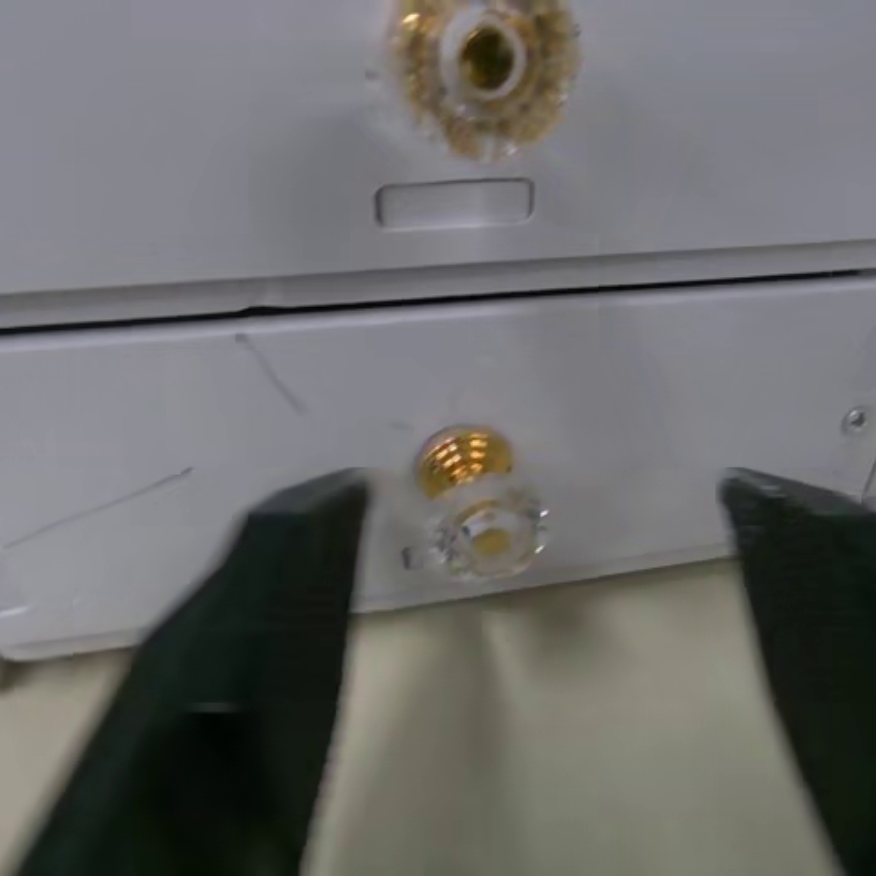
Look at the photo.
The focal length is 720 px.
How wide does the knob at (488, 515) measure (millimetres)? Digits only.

16

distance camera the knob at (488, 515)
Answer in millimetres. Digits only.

105

